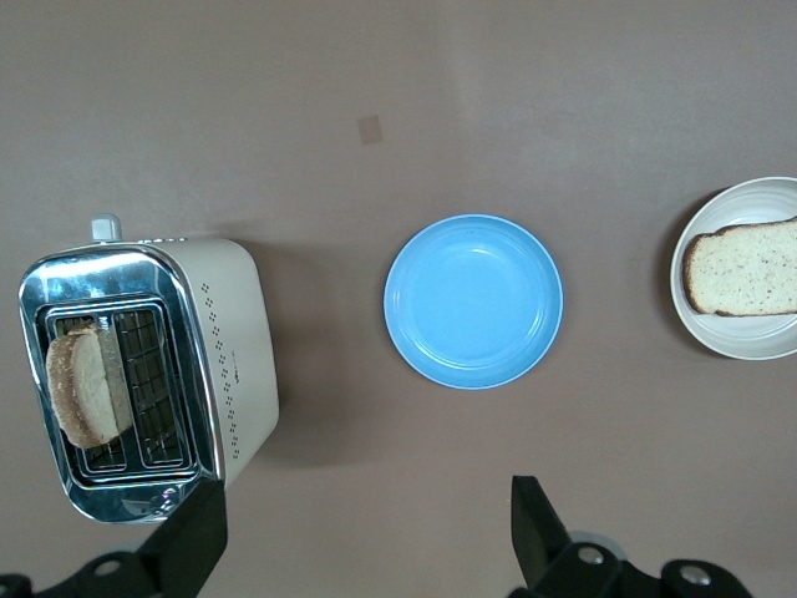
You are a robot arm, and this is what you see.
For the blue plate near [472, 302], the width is 20 centimetres.
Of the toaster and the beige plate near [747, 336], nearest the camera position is the toaster.
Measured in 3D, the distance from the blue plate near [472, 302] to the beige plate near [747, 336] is 31 centimetres.
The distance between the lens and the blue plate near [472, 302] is 56 centimetres.
